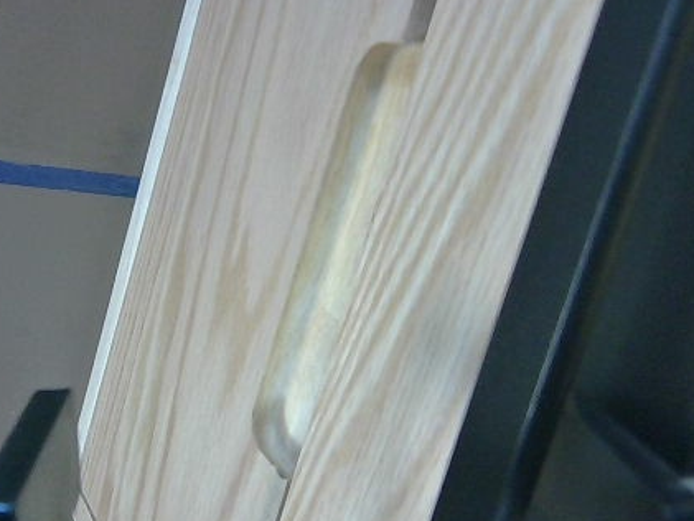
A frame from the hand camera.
**Question:** Relative to my fingertips, how far to the side is the handle at (x=368, y=126)?
**Answer:** 1.9 cm to the right

**Question:** Does pointing the jaws straight at the handle at (x=368, y=126) require an upward or a downward shift in the gripper camera image?
**Answer:** up

**Question:** Tell me the along-axis distance from the gripper's tips to the handle at (x=368, y=126).
**Answer:** 6.6 cm

